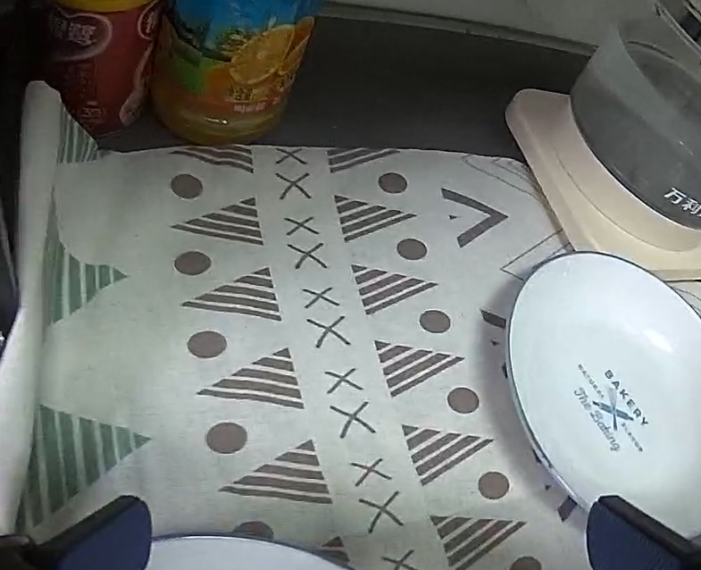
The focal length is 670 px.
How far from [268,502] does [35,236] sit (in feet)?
0.482

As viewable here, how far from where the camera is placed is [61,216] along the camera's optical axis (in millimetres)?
287

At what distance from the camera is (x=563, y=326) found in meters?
0.365

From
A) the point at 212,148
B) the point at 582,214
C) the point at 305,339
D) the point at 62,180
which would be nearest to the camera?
the point at 62,180

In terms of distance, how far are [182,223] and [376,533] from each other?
0.181 m

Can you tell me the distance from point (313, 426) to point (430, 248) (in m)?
0.133

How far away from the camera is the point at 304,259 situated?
34.7 centimetres

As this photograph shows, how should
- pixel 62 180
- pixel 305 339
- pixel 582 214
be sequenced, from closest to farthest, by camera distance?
pixel 62 180, pixel 305 339, pixel 582 214

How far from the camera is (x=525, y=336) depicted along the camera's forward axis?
1.116 feet

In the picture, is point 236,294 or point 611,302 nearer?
point 236,294

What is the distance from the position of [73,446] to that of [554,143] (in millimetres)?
352

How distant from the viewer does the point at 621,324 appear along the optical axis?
1.251 ft

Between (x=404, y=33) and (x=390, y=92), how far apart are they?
0.045 meters

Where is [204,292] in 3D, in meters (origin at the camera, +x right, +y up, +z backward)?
(-0.071, -0.003, -0.317)

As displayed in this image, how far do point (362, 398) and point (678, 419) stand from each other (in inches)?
7.97

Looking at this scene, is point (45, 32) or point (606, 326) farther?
point (606, 326)

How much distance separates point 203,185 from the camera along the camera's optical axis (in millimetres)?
349

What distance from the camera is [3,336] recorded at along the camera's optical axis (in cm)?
23.6

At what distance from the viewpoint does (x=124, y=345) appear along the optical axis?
28.8cm

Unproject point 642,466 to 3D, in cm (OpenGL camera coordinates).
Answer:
(16.5, -10.0, -33.9)

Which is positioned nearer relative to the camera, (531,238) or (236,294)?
(236,294)

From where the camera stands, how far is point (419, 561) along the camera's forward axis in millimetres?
273

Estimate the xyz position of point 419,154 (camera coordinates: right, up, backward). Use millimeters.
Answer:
(43, 82, -411)
